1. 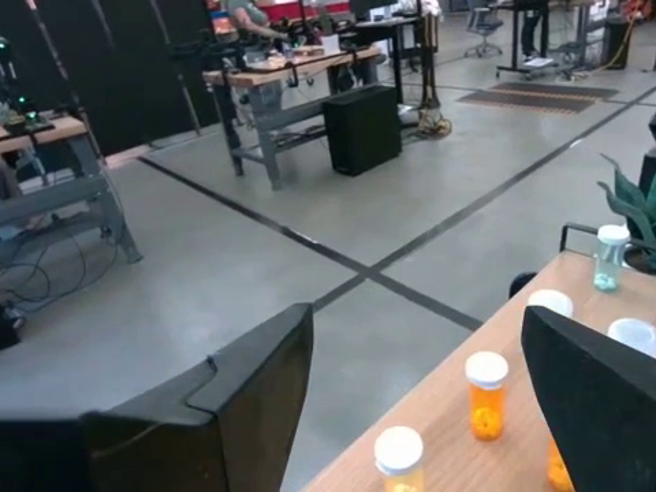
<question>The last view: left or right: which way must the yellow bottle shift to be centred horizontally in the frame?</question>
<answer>left</answer>
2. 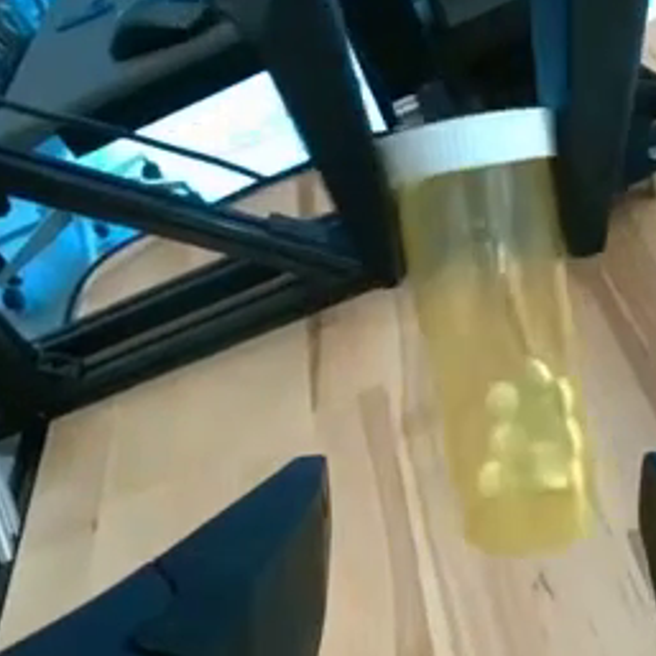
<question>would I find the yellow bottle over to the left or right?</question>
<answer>right</answer>
